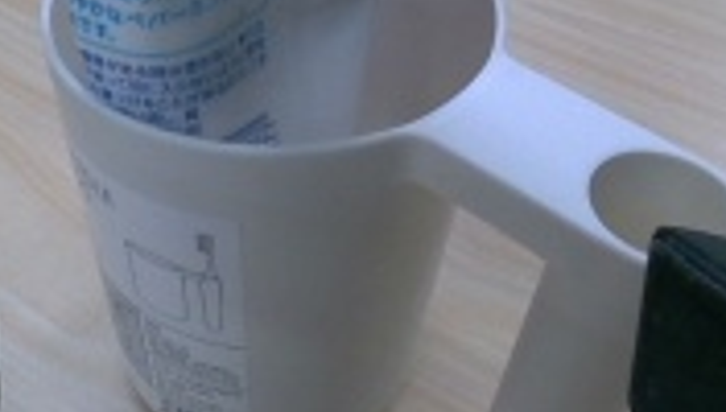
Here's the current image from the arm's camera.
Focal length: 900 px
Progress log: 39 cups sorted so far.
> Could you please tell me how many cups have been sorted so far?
39 cups
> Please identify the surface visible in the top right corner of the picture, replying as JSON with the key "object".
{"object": "light wooden surface"}
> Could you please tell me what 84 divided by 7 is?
It is 12.
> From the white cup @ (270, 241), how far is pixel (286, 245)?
About 3mm
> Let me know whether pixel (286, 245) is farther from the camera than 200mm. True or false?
False
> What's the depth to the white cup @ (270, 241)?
About 138mm
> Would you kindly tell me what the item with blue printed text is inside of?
Inside the white cup.
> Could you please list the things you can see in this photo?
I can see a white cup with a handle, a printed tube or package, a label, a dark object and a light wooden surface.
